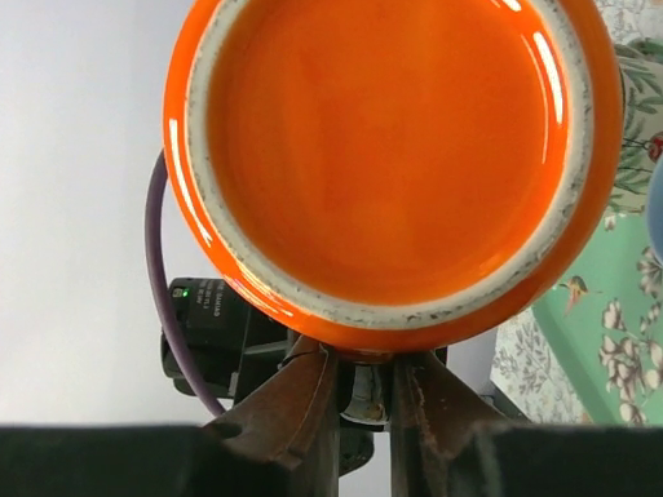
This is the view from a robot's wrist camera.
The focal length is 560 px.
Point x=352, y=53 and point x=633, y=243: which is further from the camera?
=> Point x=633, y=243 is the farther one.
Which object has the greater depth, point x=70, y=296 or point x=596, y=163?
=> point x=70, y=296
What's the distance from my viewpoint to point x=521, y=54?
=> 9.0 cm.
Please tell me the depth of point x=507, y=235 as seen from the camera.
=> 9.3 cm or so.
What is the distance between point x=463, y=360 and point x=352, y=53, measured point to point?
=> The distance is about 76.9 cm.
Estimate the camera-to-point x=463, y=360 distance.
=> Around 81.3 cm.
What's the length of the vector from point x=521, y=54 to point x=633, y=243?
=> It's about 44.6 cm.
